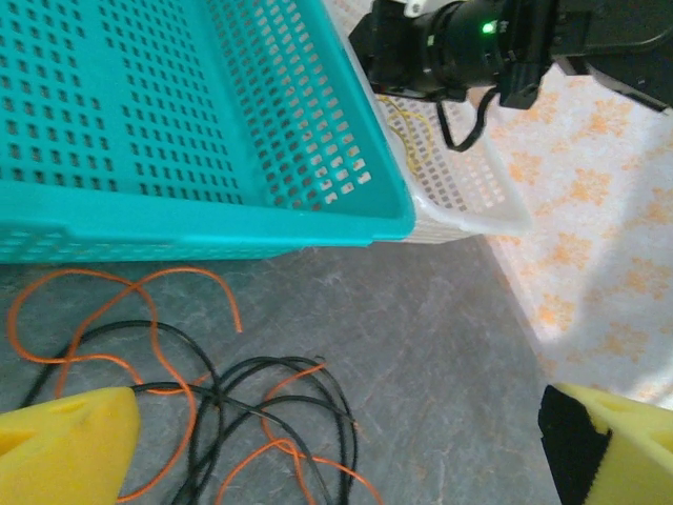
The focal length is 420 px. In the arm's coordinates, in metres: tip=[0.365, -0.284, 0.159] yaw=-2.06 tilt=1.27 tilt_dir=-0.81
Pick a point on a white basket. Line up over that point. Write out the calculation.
White basket: pixel (466, 197)
Going straight down, the gripper lands at: (101, 490)
Offset right in the image ≈ 0.285 m
Offset up in the image ≈ 0.337 m
Image right, in the arm's axes = (cos(yaw), sin(yaw)) = (cos(-2.06), sin(-2.06)) = (-0.470, -0.883)
Image up, in the arm's axes = (-sin(yaw), cos(yaw)) = (0.883, -0.470)
Move = offset right × image right + offset up × image up = 0.285 × (-0.470, -0.883) + 0.337 × (0.883, -0.470) = (0.164, -0.410) m
Target = tip + move = (0.365, -0.284) + (0.164, -0.410) = (0.529, -0.694) m
Length of the move = √(0.164² + (-0.410)²) = 0.442 m
Already lined up (within 0.02 m)? 0.442 ≥ 0.02, so no
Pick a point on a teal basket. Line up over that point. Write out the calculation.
Teal basket: pixel (195, 128)
Going straight down, the gripper lands at: (101, 490)
Offset right in the image ≈ -0.018 m (measured parallel to the ground, though from here the point appears right of the landing spot)
Offset up in the image ≈ 0.234 m
Image right, in the arm's axes = (cos(yaw), sin(yaw)) = (cos(-2.06), sin(-2.06)) = (-0.470, -0.883)
Image up, in the arm's axes = (-sin(yaw), cos(yaw)) = (0.883, -0.470)
Move = offset right × image right + offset up × image up = -0.018 × (-0.470, -0.883) + 0.234 × (0.883, -0.470) = (0.215, -0.094) m
Target = tip + move = (0.365, -0.284) + (0.215, -0.094) = (0.580, -0.378) m
Length of the move = √(0.215² + (-0.094)²) = 0.235 m
Already lined up (within 0.02 m)? 0.235 ≥ 0.02, so no
